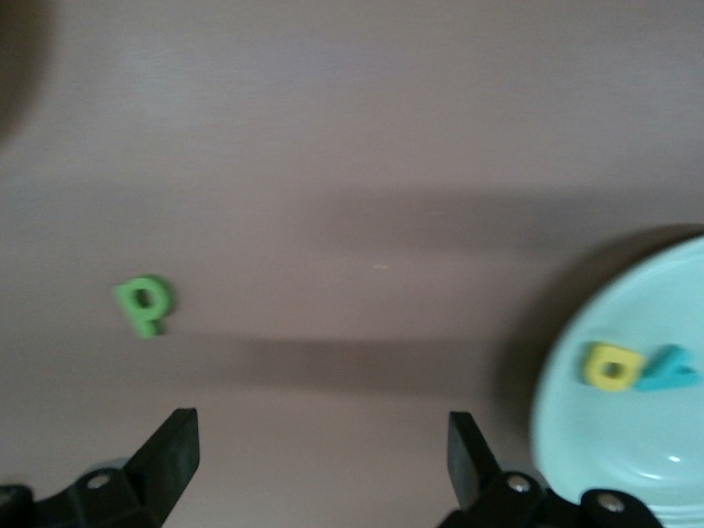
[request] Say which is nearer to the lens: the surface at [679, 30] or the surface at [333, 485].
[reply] surface at [679, 30]
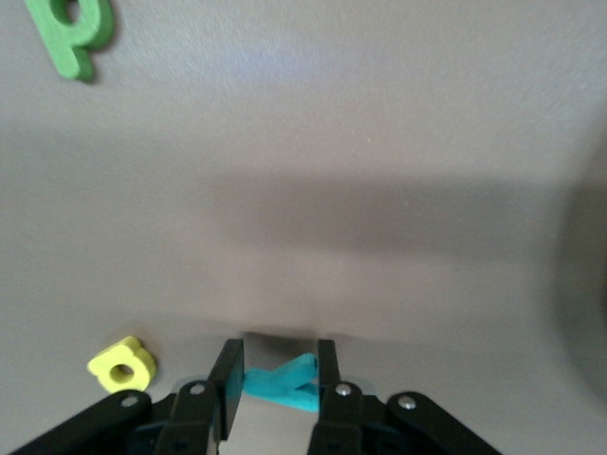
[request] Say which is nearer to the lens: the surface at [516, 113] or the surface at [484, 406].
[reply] surface at [516, 113]
